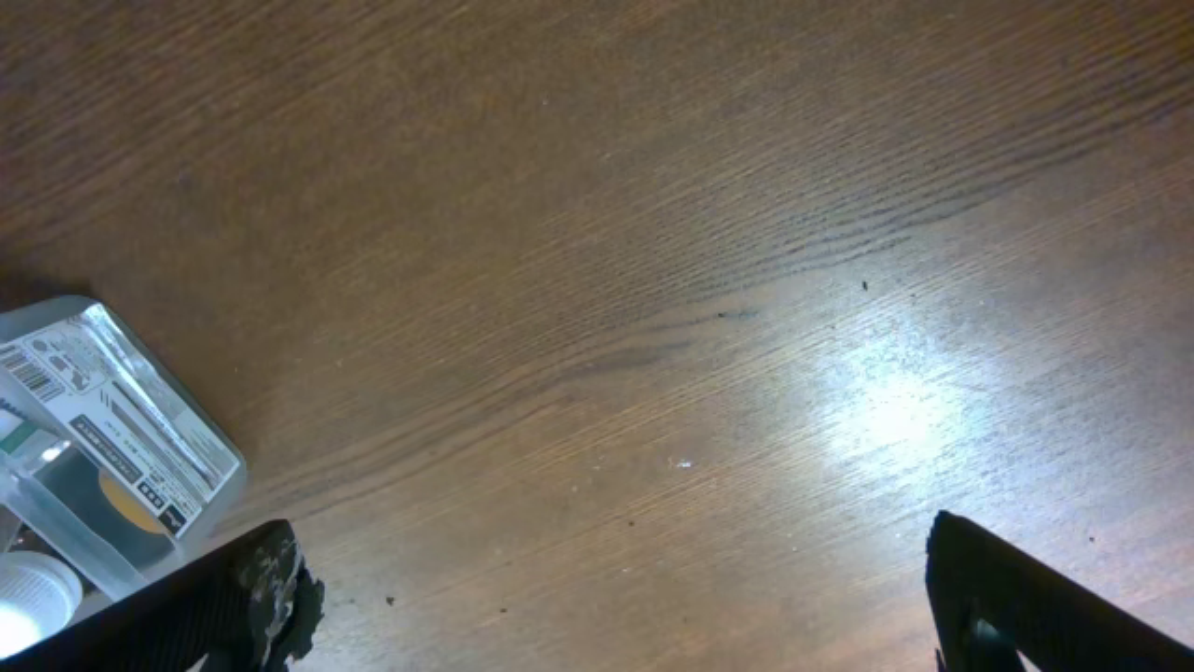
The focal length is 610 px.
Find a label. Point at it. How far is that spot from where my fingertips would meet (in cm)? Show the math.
Where the fingertips would meet: pixel (590, 556), depth ≈ 9.5 cm
Label: pixel (71, 363), depth ≈ 22.7 cm
Forward = object depth - fingertip depth = 22.7 - 9.5 = 13.2 cm
Right of the fingertips ≈ -19.7 cm
Down from the fingertips ≈ -2.4 cm
Total distance = √(forward² + right² + down²) = √(13.2² + (-19.7)² + (-2.4)²) = 23.8 cm
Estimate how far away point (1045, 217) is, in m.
0.28
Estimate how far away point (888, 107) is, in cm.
25.6
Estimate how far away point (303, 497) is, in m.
0.31
